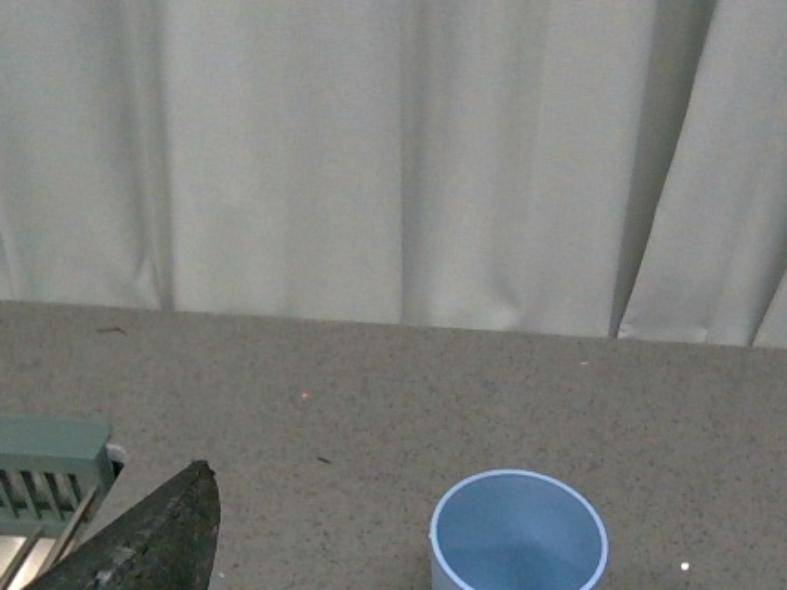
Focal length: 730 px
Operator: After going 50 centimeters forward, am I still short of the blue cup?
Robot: No
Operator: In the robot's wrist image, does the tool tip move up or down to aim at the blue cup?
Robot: down
